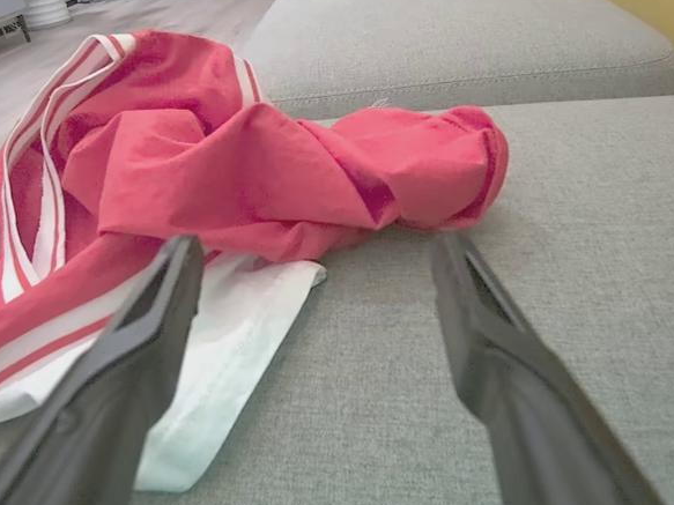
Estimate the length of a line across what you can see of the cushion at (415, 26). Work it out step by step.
Actual size: about 49.1 cm
Opposite edges: (252, 37), (625, 12)
Size in the image = sqrt((625 - 252)^2 + (37 - 12)^2) = 374 px
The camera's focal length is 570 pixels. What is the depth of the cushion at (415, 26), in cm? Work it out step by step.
Distance from the camera = focal length * actual size / size in the image = 570 * 49.1 / 374 = 74.8 cm
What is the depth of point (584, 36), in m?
0.640
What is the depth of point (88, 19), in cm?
338.0
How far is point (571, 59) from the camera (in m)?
0.608
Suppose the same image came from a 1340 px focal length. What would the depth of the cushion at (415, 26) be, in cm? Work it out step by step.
Distance from the camera = focal length * actual size / size in the image = 1340 * 49.1 / 374 = 175.9 cm
